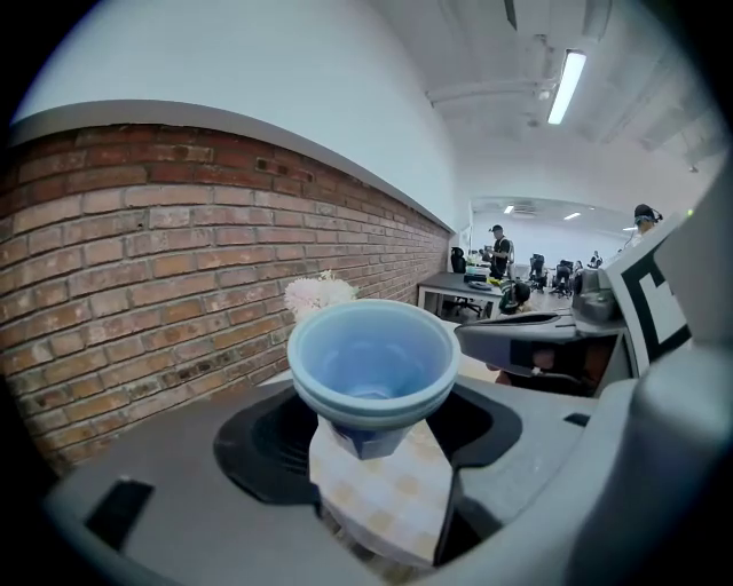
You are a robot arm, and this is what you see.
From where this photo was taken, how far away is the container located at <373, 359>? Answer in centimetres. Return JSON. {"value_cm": 9.3}
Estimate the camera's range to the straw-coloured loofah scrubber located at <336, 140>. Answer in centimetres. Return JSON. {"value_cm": null}
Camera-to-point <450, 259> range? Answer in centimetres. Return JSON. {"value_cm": 278.9}
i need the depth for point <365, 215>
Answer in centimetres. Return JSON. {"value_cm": 90.5}
